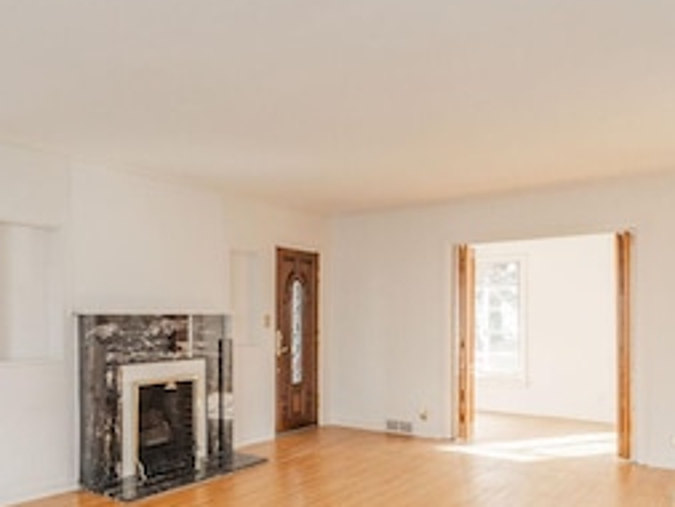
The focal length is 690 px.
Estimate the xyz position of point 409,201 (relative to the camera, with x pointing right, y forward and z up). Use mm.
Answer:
(650, 8082, 500)

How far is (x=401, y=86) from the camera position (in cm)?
425

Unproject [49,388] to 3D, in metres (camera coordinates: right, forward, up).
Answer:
(-2.18, 4.84, -1.01)

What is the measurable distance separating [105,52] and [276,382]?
5.08 meters

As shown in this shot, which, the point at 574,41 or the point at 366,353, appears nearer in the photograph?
the point at 574,41

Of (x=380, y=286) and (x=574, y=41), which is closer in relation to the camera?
(x=574, y=41)

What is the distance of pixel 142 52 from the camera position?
11.3ft

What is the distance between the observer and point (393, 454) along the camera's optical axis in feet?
23.0

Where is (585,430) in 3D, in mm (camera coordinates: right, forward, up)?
(2772, 9018, -2172)

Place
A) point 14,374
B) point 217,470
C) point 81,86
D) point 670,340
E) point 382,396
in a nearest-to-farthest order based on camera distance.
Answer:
1. point 81,86
2. point 14,374
3. point 217,470
4. point 670,340
5. point 382,396

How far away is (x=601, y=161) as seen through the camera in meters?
6.52

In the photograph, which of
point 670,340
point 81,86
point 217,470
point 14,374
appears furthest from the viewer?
point 670,340

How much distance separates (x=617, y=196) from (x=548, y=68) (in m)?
3.61

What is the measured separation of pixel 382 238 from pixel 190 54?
5.30 m

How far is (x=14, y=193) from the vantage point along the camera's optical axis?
4.73 m

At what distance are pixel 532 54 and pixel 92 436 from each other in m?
3.76

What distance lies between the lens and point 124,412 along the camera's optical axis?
5126 mm

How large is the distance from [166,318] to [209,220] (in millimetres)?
1382

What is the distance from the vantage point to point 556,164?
6.50m

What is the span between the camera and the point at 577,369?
32.9ft

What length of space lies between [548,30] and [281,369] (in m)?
5.19

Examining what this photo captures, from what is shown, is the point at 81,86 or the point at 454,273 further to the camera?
the point at 454,273

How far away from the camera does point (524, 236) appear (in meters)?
7.84
